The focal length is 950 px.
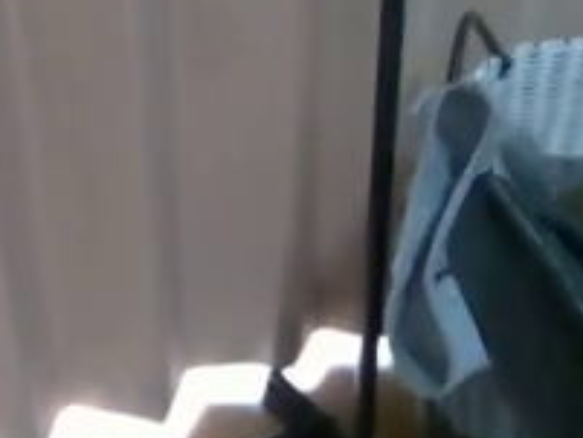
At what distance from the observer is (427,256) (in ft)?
2.738

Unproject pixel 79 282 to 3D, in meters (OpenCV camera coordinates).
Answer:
(-0.249, 0.073, 1.097)

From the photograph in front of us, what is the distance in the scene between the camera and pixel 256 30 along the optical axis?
42.37 inches

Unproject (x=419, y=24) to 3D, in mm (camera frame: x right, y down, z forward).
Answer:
(138, -230, 1209)

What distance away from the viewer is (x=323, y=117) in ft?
3.880

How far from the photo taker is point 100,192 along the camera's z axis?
1.044 meters

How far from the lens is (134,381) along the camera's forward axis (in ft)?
3.888

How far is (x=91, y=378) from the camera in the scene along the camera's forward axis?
1170mm

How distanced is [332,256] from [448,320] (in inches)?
18.92

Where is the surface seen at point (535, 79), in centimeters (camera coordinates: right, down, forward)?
(26.2, -15.9, 119.9)

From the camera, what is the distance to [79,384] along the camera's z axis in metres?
1.172

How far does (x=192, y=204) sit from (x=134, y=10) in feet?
0.867

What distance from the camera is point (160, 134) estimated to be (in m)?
1.051

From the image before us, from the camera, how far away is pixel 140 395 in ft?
3.927
